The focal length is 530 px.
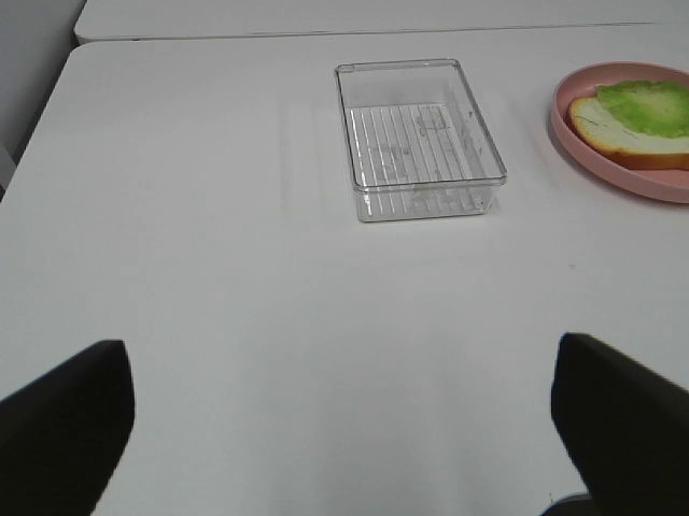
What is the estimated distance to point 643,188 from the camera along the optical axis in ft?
1.587

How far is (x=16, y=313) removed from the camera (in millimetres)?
414

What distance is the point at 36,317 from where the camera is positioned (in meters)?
0.412

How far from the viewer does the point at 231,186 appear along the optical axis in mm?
509

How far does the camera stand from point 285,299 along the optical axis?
0.423 meters

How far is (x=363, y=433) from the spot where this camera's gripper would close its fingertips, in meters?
0.252

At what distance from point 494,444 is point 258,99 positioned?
43.1cm

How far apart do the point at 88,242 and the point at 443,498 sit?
34.7 cm

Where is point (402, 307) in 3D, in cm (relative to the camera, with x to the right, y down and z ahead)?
(4.7, 5.8, 41.8)

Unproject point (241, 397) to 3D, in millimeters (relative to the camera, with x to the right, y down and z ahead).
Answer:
(-70, 113, 370)

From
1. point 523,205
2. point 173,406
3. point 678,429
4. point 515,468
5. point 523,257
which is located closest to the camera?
point 678,429

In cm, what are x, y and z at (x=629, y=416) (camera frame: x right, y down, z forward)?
(5.0, 3.2, 9.4)

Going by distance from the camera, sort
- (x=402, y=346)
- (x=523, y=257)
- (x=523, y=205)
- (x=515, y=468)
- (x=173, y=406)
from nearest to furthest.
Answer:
(x=515, y=468) → (x=173, y=406) → (x=402, y=346) → (x=523, y=257) → (x=523, y=205)

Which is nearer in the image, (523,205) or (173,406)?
(173,406)

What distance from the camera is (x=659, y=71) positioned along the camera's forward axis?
0.597m

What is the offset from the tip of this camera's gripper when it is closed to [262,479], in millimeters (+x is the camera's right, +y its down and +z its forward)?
(-50, 121, 213)

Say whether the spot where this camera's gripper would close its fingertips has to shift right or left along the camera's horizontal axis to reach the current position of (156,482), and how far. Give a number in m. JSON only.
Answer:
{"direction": "left", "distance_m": 0.115}

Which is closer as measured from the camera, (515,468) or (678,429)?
(678,429)

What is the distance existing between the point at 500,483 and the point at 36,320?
352mm

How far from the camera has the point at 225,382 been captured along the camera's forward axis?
0.377m

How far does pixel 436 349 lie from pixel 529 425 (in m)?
0.078

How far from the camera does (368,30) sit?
2.307 ft

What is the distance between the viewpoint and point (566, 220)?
1.575 ft

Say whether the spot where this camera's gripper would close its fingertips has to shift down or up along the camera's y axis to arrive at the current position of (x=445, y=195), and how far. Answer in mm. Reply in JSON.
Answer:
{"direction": "up", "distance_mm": 66}

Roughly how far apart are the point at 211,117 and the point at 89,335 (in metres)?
0.274

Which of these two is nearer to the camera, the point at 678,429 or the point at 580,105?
the point at 678,429

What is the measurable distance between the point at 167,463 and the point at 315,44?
52.0 centimetres
